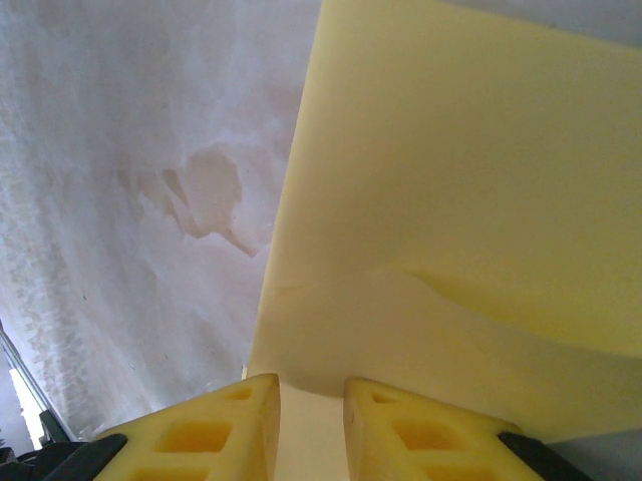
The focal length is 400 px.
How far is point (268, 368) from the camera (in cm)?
10.9
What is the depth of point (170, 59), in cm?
10.7
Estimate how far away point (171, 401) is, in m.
0.17
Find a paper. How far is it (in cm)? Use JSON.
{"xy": [455, 263], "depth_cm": 6.6}
